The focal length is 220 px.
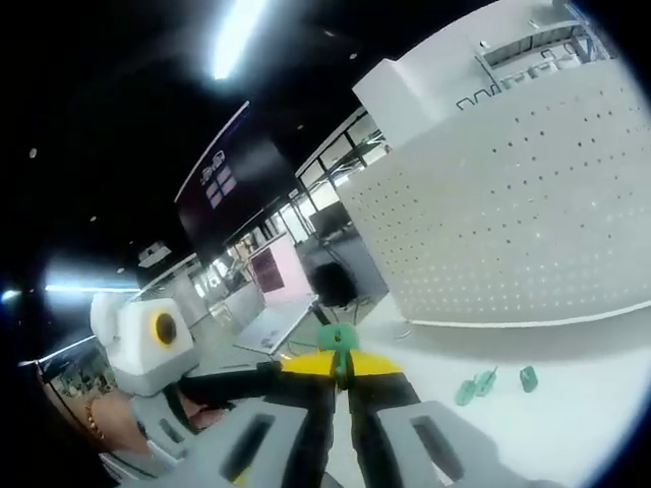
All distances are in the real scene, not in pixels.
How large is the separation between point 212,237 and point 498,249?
85.6 centimetres

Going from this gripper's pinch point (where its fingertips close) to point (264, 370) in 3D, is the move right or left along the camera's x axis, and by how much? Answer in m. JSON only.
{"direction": "left", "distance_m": 0.077}

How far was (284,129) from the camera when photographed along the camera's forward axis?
3001 mm

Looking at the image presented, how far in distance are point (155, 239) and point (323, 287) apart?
4.146 meters

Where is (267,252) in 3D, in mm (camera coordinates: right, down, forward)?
(-279, 11, 795)

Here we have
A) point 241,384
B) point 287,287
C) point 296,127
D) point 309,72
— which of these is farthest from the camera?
point 296,127

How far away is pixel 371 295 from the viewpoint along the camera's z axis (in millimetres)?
2821

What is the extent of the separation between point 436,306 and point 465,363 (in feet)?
0.470

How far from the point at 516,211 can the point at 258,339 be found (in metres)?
0.735

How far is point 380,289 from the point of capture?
2762 mm

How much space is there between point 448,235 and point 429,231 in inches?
1.33

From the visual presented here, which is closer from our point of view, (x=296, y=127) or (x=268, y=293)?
(x=268, y=293)

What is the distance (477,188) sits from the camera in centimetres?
24.6

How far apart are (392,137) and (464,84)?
124.8 cm

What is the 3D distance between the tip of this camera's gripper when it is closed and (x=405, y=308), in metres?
0.396

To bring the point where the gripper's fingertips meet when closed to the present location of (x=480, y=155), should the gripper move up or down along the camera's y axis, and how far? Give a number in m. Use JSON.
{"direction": "up", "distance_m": 0.180}

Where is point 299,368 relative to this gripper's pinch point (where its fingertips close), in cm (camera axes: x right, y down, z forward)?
(-2.8, -0.5, -4.7)

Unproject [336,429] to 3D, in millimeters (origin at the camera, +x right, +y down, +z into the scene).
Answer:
(-7, 329, 292)

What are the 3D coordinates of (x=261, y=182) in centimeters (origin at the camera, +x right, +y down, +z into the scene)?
(-22.1, -19.1, 56.4)

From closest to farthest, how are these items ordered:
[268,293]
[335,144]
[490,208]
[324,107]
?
1. [490,208]
2. [268,293]
3. [324,107]
4. [335,144]

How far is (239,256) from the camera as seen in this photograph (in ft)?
15.987

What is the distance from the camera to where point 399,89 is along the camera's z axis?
81.05 inches

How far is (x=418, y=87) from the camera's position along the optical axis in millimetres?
2029

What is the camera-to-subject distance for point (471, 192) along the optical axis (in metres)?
0.256

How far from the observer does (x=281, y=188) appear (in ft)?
1.809

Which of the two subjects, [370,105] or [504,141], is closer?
[504,141]
